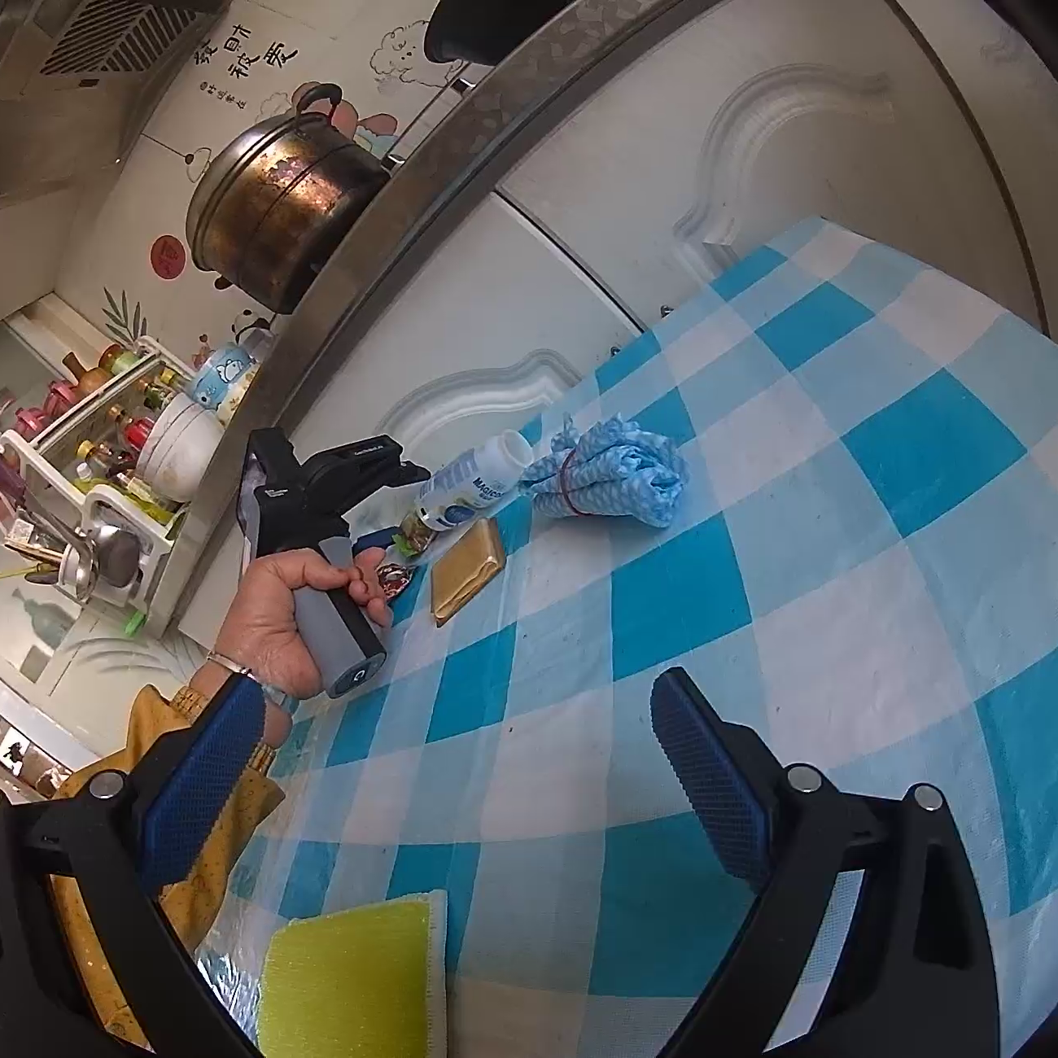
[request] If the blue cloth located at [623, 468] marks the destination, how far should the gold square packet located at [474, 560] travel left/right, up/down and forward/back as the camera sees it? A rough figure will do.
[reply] 6 centimeters to the right, then 4 centimeters up, then 12 centimeters back
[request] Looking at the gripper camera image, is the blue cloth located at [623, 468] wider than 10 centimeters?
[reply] no
